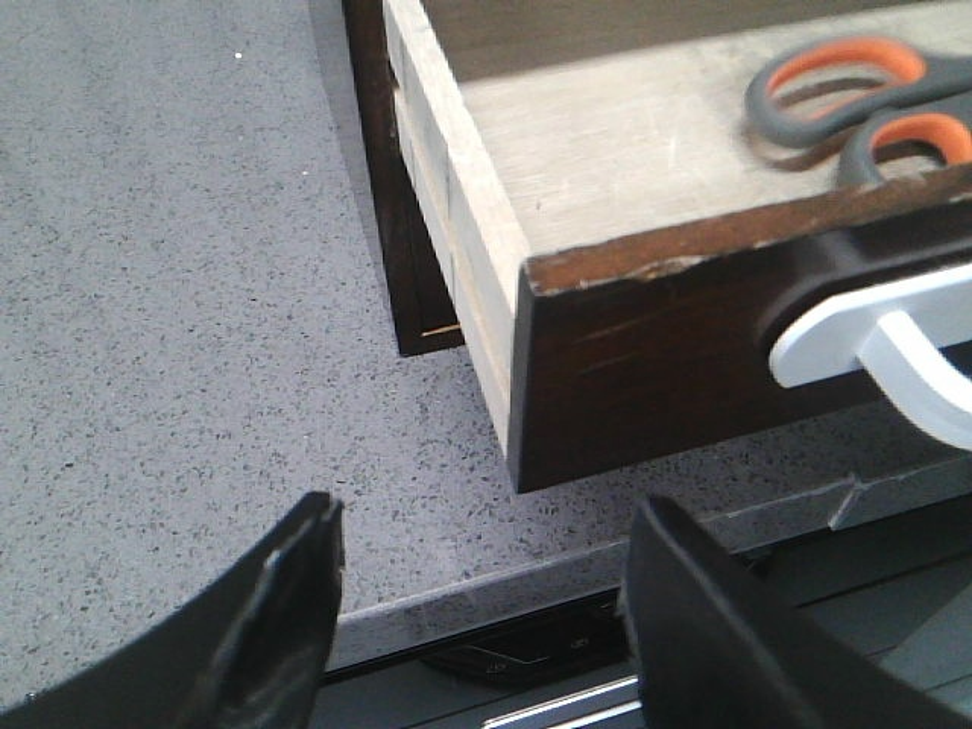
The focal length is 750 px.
> Panning which way, left or right, would carry the scissors at (922, 105) out of view before it ever reaches the centre?
Options: right | left
left
> If you stood opposite the camera facing the lens, which side is the scissors at (922, 105) on, left or right?
Options: left | right
left
